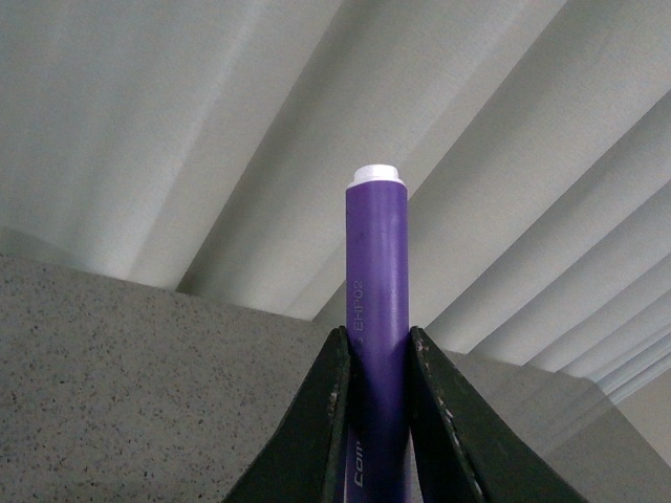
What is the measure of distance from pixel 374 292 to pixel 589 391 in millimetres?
888

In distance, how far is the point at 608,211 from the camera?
482mm

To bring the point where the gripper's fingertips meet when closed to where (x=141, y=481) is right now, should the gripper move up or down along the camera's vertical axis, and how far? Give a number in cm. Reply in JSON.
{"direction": "down", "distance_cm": 10.4}

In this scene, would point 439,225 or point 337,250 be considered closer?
point 337,250

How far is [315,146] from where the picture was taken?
0.35 meters

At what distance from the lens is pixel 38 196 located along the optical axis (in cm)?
32.5

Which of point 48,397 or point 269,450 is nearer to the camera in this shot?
point 269,450

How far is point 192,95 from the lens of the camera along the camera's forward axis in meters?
0.27

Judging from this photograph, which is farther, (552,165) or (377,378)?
(552,165)

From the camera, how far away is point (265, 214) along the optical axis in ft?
1.26

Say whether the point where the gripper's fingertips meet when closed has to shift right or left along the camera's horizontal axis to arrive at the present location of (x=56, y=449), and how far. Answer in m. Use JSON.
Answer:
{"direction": "left", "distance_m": 0.157}

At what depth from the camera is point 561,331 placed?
648mm

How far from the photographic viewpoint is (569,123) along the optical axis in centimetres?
38.0

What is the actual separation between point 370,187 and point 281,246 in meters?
0.30

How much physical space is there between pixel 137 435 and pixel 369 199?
0.772 feet

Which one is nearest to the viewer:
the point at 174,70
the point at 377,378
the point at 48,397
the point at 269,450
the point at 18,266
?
the point at 269,450

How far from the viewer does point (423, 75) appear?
1.008 feet

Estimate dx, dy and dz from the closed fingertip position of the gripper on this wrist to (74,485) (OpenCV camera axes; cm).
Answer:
(-14.2, 9.6, 11.1)

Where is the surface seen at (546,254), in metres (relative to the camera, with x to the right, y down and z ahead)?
(0.259, -0.004, 0.509)

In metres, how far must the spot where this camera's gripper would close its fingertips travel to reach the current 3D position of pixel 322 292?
0.34

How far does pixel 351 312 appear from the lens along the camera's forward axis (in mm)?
92

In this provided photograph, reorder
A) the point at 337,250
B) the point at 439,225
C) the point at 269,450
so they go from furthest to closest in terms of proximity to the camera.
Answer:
1. the point at 439,225
2. the point at 337,250
3. the point at 269,450

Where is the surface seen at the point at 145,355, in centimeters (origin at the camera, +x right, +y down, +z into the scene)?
(-13.7, 7.1, 29.9)

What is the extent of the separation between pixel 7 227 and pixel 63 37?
0.16 m

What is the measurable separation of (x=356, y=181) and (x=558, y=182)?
38.9 cm

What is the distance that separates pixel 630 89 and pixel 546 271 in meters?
0.23

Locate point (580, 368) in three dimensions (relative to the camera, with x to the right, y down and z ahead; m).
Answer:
(0.446, 0.202, 0.754)
